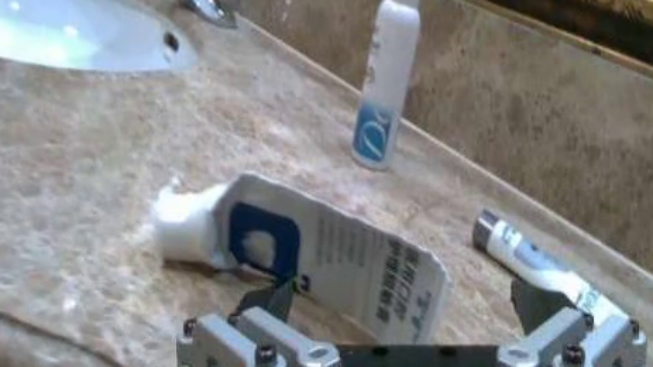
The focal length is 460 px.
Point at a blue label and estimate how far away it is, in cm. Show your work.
Position in the image: (373, 133)
Edge pixels: (356, 127), (390, 138)
Size in pixels = √((390 − 356)² + (138 − 127)²) = 36 px
Real size ≈ 3.1 cm
Depth = focal length × real size / size in pixels = 460 × 3.1 / 36 = 39.6 cm
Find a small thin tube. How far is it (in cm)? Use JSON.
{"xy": [533, 260], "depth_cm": 32.7}
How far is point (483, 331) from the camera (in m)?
0.27
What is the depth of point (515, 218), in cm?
42.6
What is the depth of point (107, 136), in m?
0.33
